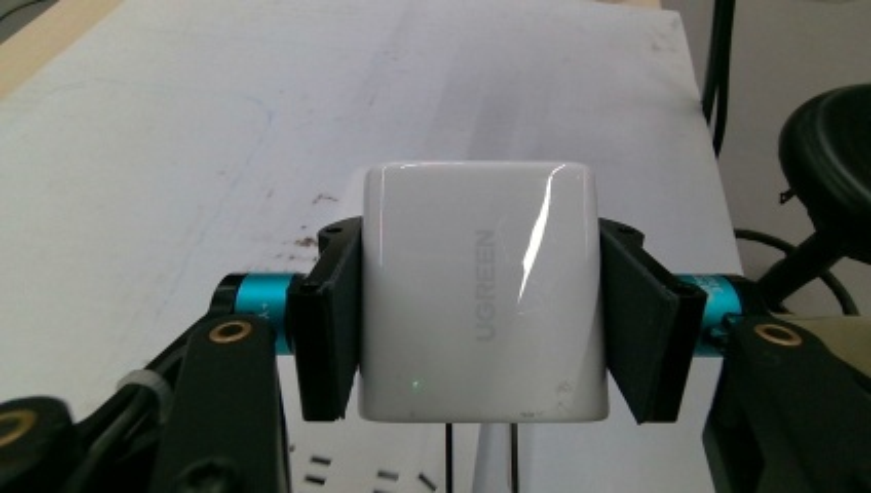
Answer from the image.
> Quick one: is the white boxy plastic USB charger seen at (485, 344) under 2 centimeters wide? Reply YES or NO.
NO.
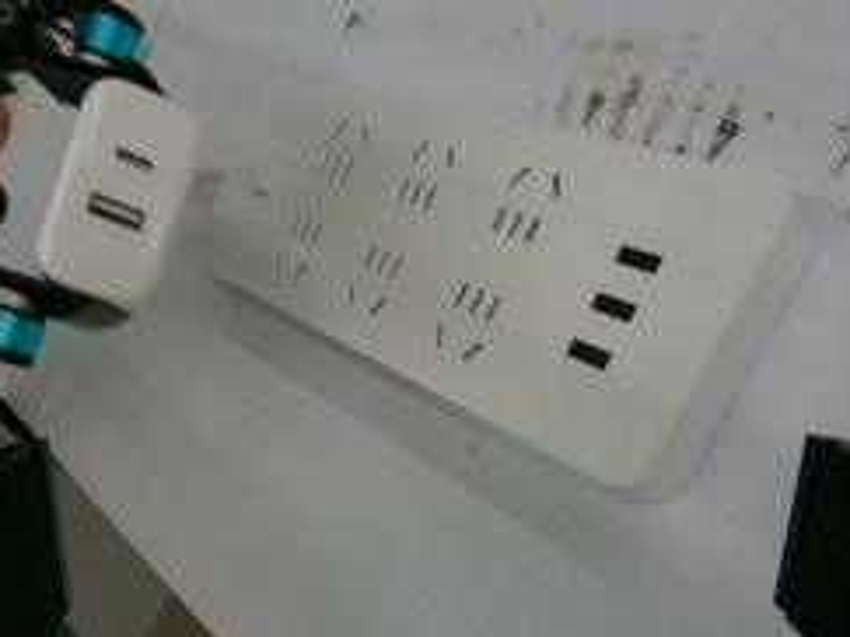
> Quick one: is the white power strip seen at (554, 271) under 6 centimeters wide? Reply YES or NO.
NO.
